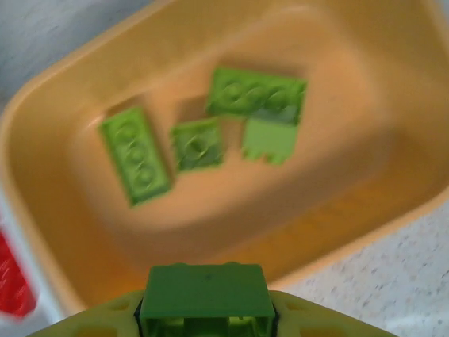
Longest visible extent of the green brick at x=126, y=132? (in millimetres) 63mm
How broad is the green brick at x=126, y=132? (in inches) 1.3in
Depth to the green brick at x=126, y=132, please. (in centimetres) 21.7cm
